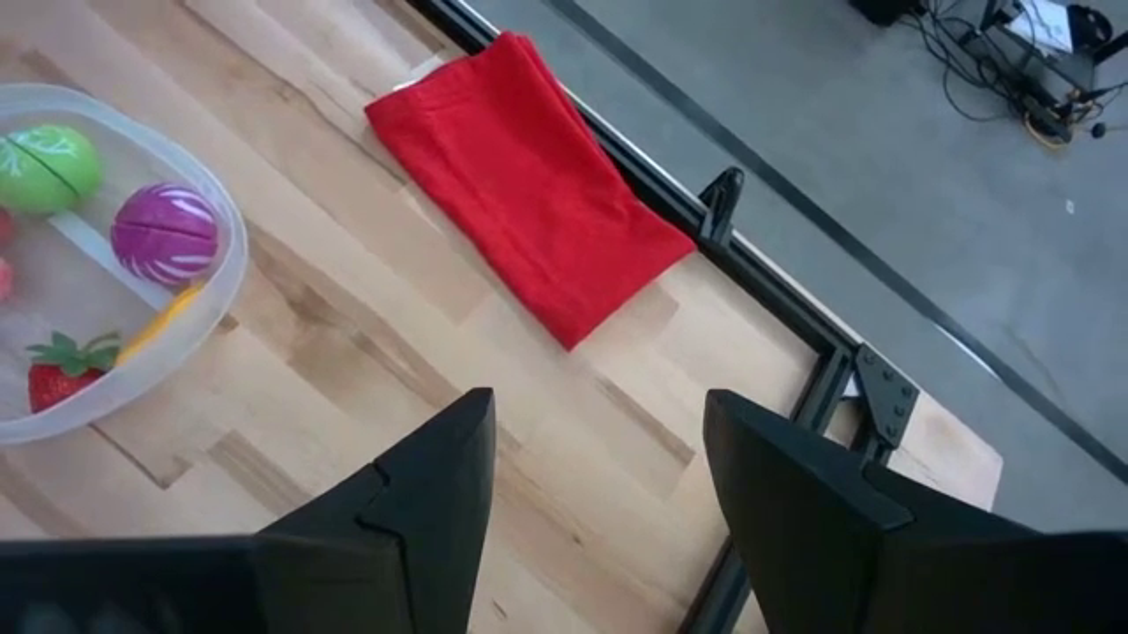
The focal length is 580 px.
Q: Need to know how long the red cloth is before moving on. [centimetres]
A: Around 21.7 cm
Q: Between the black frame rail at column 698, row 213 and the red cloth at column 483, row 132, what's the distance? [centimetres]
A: Around 17.5 cm
